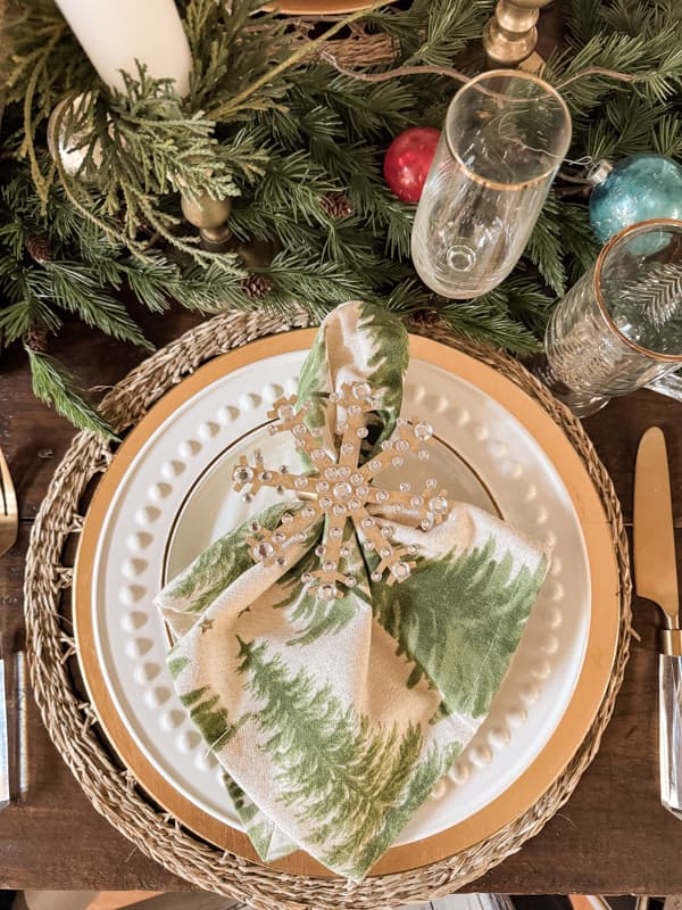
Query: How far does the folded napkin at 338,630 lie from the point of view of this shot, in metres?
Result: About 0.637 metres.
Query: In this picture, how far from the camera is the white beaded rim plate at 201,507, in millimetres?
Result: 704 millimetres from the camera.
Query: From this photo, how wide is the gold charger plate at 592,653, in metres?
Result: Somewhere near 0.322 metres.
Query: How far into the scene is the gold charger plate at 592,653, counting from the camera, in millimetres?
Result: Roughly 691 millimetres from the viewpoint.
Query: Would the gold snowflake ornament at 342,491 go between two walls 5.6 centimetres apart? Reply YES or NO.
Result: NO.
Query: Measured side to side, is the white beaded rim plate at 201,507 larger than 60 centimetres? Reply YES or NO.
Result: NO.
